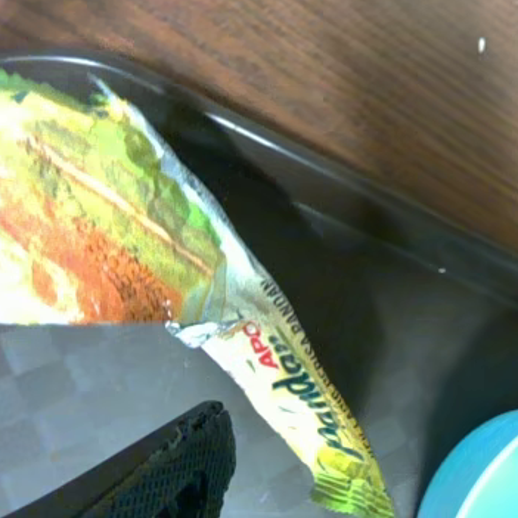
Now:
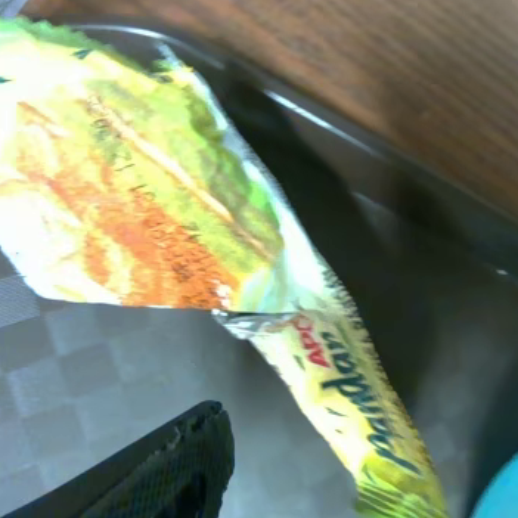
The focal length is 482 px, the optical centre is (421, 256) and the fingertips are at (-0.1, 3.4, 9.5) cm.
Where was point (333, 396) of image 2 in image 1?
[284, 395]
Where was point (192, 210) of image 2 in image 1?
[132, 234]
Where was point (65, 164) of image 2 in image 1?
[9, 200]
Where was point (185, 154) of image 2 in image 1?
[123, 183]
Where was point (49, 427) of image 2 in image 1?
[8, 442]
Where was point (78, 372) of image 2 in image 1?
[34, 387]
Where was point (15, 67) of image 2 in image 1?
out of view
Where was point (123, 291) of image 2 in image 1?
[70, 311]
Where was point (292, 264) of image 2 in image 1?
[233, 276]
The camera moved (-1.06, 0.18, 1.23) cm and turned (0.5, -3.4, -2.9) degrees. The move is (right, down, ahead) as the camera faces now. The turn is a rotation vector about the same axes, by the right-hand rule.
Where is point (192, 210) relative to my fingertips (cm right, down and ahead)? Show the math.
Same point in image 1: (132, 234)
Lens distortion: small, but the shift is too small to rely on once the turn is undone
Depth ≈ 8.6 cm
Right of the camera = (x − centre x) × depth ÷ focal length = (192 − 421) × 8.6 ÷ 482 = -4.1 cm
Down from the camera = (y − centre y) × depth ÷ focal length = (210 − 256) × 8.6 ÷ 482 = -0.8 cm
Offset = (right, down, depth) − fingertips = (-4.1, -0.8, 8.6) − (-0.1, 3.4, 9.5) = (-4.0, -4.2, -0.9) cm
Between the fingers? no
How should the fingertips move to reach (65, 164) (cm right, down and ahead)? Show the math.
Same point in image 1: (9, 200)
Lens distortion: small
Corrected for the turn = (9, 200) rotated by (-0.5, 3.4, 2.9) degrees = (60, 188)
Disparity in y = 188 − 164 = 24 px
Pixels from centre = 188 − 256 = -68 px
Depth = (focal length × move down − pixels from centre × move ahead) ÷ disparity = (482 × 0.18 − (-68) × 1.23) ÷ 24 = (86.76 − (-83.64)) ÷ 24 = 170.4 ÷ 24 = 7.1 cm
Right of the camera = (x − centre x) × depth ÷ focal length = (65 − 421) × 7.1 ÷ 482 = -5.2 cm
Down from the camera = (y − centre y) × depth ÷ focal length = (164 − 256) × 7.1 ÷ 482 = -1.4 cm
Offset = (right, down, depth) − fingertips = (-5.2, -1.4, 7.1) − (-0.1, 3.4, 9.5) = (-5.1, -4.8, -2.4) cm
Between the fingers? no
